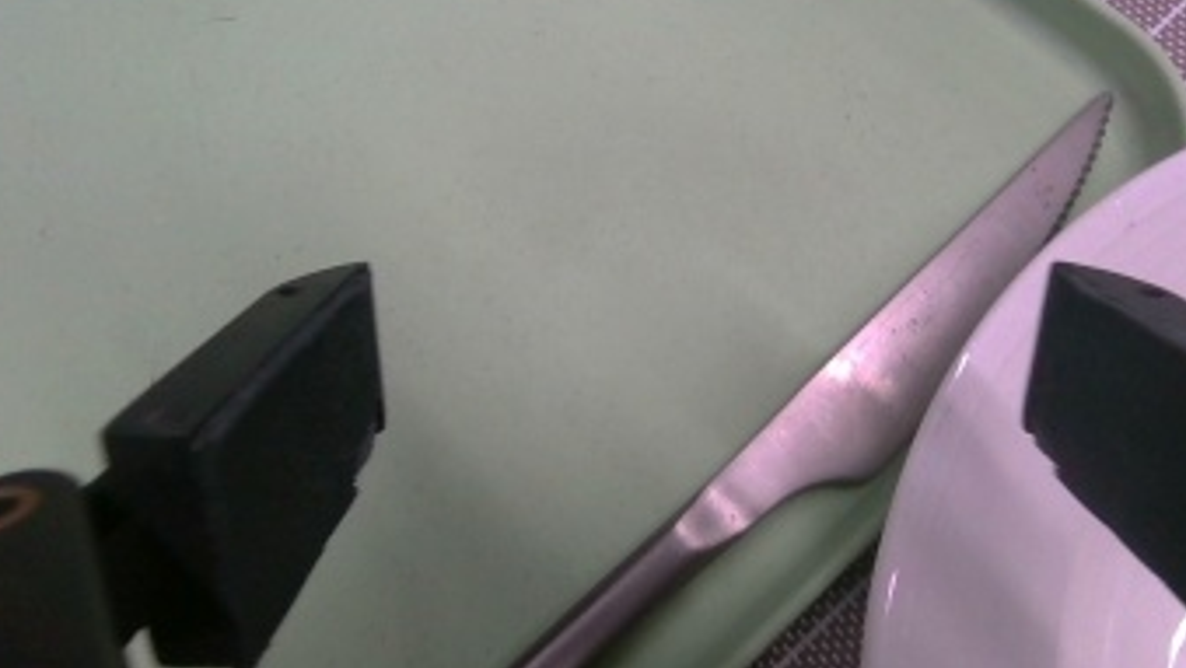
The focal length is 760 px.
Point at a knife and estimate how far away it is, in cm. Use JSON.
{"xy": [869, 414], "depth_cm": 15.0}
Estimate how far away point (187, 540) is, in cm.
6.2
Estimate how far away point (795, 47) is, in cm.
17.7
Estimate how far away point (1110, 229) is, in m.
0.124
